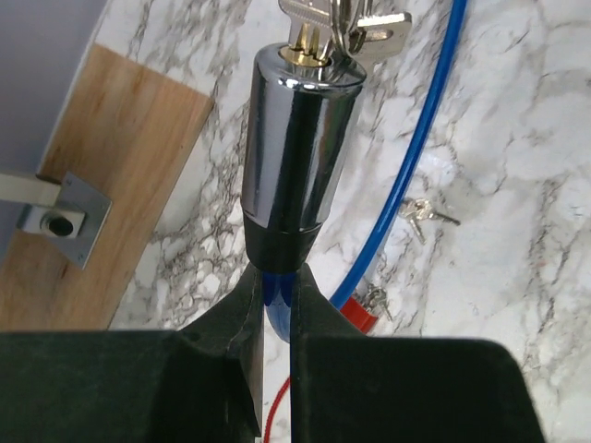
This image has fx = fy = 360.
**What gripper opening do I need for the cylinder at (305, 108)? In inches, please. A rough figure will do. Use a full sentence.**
The cylinder at (305, 108) is roughly 1 in across.

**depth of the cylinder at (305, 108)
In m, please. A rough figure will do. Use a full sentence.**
The cylinder at (305, 108) sits 0.08 m from the camera.

